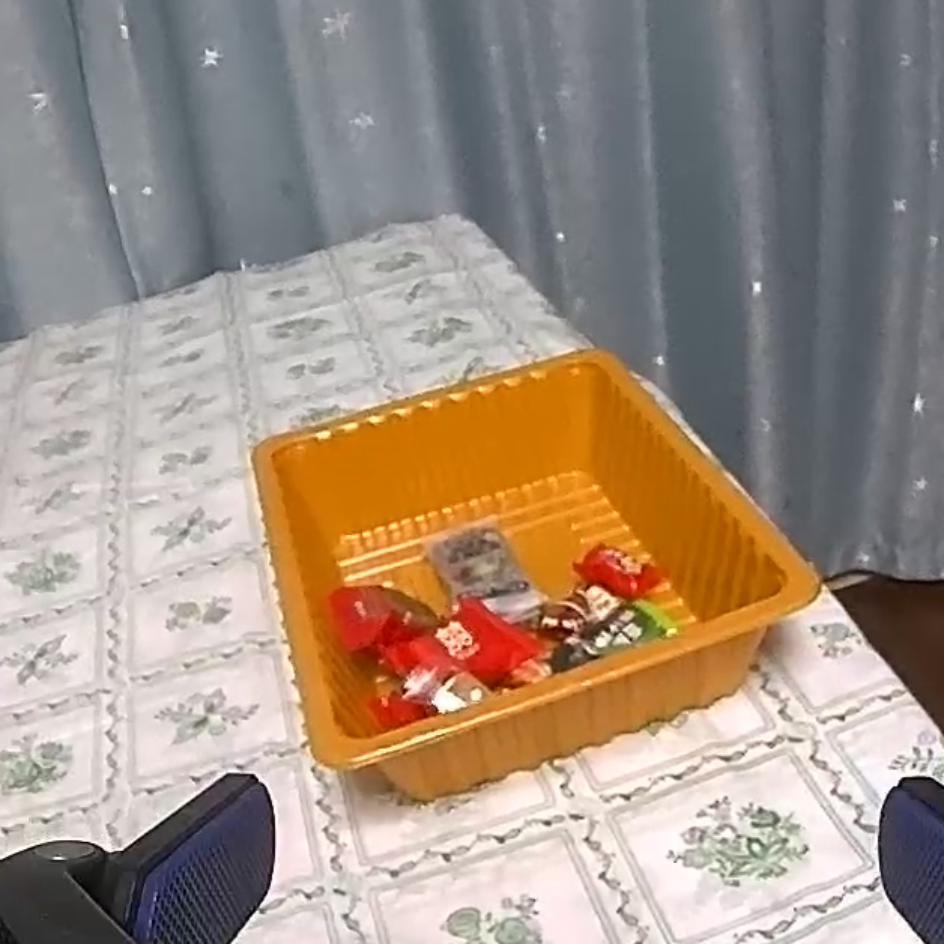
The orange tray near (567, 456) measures 0.216 m across.
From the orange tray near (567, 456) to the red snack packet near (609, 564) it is 0.123 m.
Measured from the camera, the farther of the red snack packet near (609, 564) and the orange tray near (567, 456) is the orange tray.
